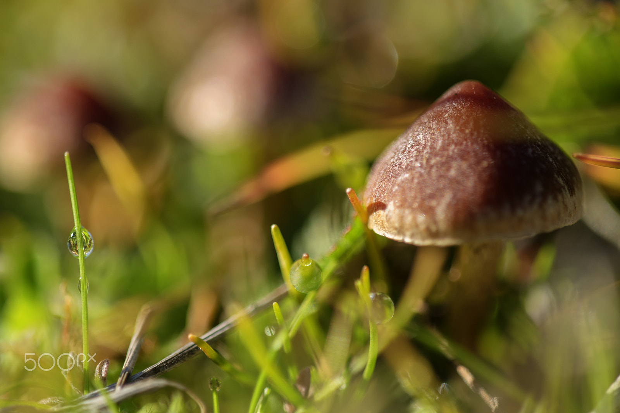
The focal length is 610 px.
<question>What is the distance between the camera and the blurred mushroom in background located at [224, 88] (inches)? Number only.</question>
<answer>3</answer>
